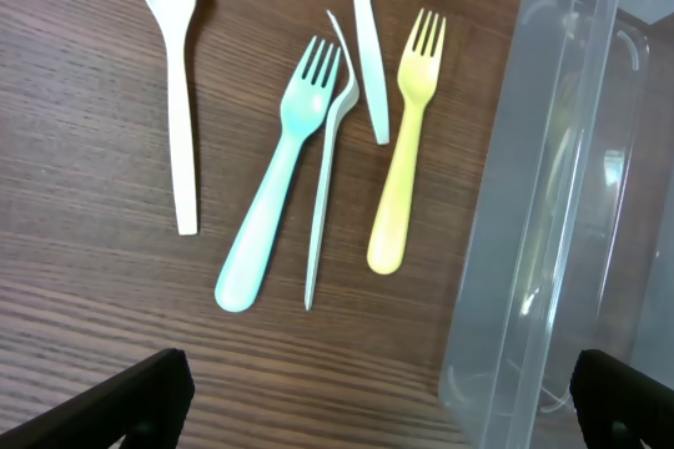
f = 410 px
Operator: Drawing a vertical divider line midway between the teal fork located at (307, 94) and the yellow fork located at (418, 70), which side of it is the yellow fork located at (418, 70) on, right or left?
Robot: right
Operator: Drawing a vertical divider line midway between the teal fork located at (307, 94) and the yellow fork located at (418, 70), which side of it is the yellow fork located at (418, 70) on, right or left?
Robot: right
